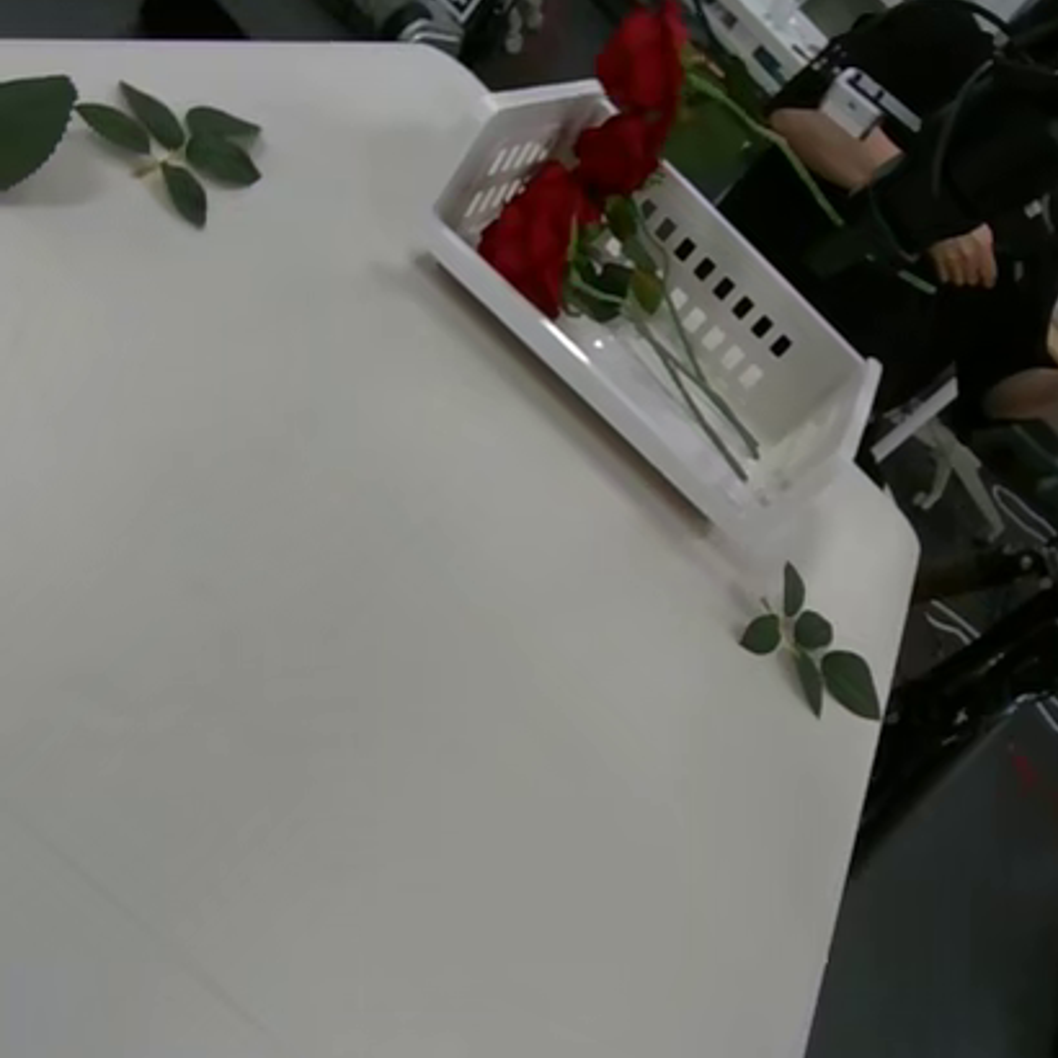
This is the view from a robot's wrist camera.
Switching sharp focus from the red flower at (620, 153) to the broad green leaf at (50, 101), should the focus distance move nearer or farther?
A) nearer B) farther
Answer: A) nearer
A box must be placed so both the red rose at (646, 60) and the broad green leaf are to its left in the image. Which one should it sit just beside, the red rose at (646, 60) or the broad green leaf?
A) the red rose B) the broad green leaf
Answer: A) the red rose
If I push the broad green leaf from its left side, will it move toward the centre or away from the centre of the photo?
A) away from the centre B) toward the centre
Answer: B) toward the centre
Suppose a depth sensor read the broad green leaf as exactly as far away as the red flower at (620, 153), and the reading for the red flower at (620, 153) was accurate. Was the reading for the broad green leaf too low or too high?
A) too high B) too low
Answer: A) too high
